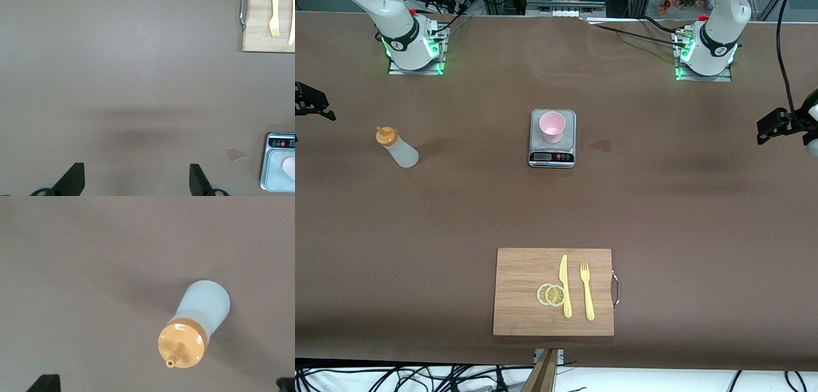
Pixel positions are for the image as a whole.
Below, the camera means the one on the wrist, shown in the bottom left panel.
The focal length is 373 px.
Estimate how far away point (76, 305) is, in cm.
61.1
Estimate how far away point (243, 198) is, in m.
0.524
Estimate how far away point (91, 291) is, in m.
0.601
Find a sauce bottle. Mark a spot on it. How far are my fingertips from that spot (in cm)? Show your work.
Where the fingertips would meet: pixel (172, 385), depth ≈ 16.4 cm
Sauce bottle: pixel (195, 323), depth ≈ 42.2 cm
Ahead = object depth - fingertip depth = 42.2 - 16.4 = 25.8 cm
Right of the fingertips ≈ 0.8 cm
Down from the fingertips ≈ 2.4 cm
Total distance = sqrt(ahead^2 + right^2 + down^2) = sqrt(25.8^2 + 0.8^2 + 2.4^2) = 25.9 cm
